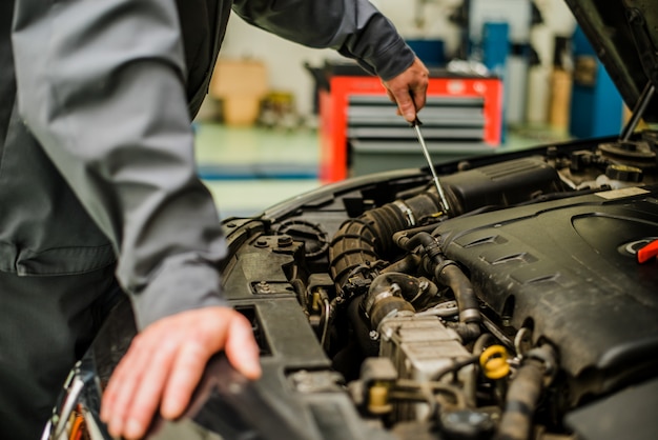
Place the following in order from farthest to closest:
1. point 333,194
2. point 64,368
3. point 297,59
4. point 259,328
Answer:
point 297,59 → point 333,194 → point 64,368 → point 259,328

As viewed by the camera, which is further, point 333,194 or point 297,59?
point 297,59

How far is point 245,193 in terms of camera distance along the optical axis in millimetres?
5078

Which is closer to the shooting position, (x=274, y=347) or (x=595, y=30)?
(x=274, y=347)

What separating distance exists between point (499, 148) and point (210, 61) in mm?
5134

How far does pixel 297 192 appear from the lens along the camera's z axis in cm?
514

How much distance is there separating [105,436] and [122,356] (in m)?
0.13

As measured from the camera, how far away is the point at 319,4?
1707 mm

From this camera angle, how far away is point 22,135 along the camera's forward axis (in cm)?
120

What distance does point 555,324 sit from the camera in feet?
3.54

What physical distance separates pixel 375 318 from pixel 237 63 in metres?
6.39

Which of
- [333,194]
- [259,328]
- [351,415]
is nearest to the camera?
[351,415]

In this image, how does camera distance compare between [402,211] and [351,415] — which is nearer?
[351,415]

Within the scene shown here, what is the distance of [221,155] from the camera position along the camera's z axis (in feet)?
20.0

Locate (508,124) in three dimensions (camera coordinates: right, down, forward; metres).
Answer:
(1.88, -1.00, 7.60)

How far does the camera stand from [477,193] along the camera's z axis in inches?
71.6

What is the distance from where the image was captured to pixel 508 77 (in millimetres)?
7242

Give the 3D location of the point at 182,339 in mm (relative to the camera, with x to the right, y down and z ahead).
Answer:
(-174, 142, 858)

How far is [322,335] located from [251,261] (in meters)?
0.22

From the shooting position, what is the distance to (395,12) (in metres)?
6.85

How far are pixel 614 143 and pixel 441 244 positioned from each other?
3.14ft

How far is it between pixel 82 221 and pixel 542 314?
811mm

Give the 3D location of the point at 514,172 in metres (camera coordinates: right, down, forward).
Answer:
(0.49, -0.13, 1.91)
